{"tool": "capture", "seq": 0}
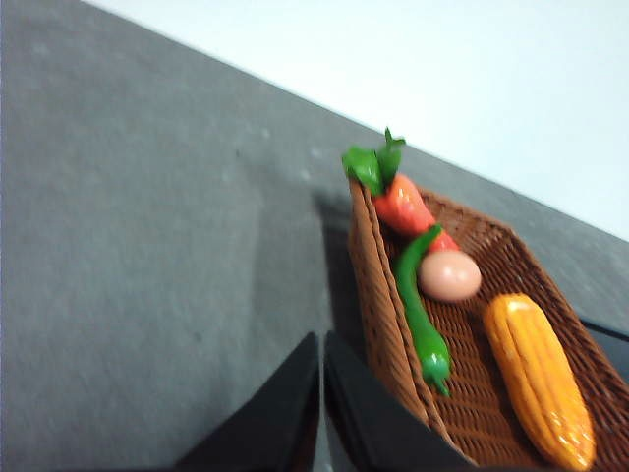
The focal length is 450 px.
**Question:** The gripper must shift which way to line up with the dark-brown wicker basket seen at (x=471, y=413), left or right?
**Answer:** Right.

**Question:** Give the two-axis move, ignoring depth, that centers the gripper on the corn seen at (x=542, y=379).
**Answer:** Right 14.4 centimeters, down 12.1 centimeters.

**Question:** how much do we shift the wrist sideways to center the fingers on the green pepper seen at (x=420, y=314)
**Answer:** Right 6.6 centimeters.

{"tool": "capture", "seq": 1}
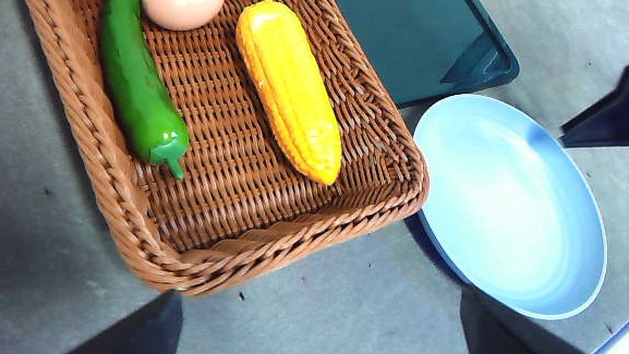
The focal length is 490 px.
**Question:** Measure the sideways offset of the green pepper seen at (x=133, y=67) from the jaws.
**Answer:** Left 11.2 centimeters.

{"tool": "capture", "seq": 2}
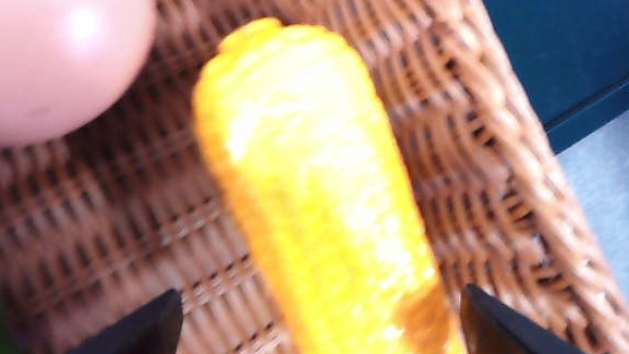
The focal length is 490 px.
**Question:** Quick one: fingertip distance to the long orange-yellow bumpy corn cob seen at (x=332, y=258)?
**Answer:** 1.3 centimeters.

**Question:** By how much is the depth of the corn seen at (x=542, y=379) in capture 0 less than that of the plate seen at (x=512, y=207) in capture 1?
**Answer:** 14.2 centimeters.

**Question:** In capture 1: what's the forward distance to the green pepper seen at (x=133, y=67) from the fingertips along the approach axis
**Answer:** 19.2 centimeters.

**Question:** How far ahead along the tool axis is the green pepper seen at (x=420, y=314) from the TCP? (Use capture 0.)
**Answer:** 15.7 centimeters.

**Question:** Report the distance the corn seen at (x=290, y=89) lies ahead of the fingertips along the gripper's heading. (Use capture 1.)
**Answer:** 21.6 centimeters.

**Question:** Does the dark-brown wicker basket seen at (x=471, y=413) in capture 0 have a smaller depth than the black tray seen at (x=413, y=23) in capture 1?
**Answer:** Yes.

